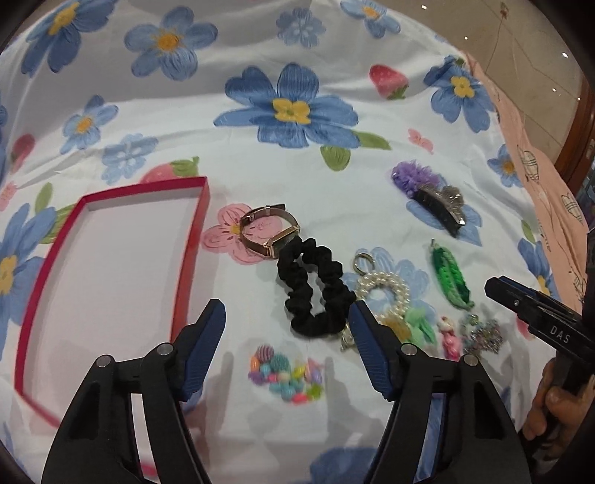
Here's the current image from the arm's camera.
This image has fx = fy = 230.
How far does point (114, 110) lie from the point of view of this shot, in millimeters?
293 mm
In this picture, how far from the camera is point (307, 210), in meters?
0.26 m
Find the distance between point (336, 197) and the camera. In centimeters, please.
27 cm
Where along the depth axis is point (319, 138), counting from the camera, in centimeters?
36 cm
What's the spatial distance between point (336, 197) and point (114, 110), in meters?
0.45 m
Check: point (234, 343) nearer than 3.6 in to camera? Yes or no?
no
